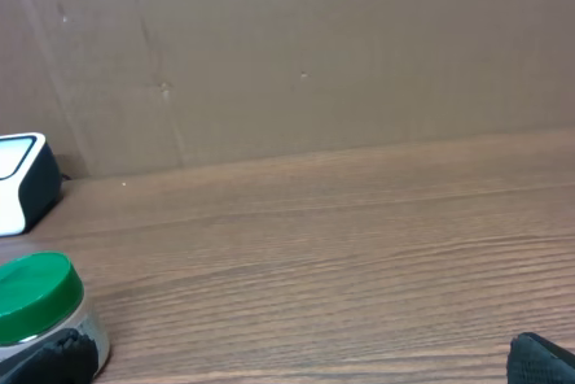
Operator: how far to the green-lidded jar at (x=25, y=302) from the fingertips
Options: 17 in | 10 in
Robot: 10 in
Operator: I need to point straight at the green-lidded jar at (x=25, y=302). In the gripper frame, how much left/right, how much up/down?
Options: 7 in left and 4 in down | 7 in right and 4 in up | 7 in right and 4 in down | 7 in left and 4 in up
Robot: 7 in left and 4 in down
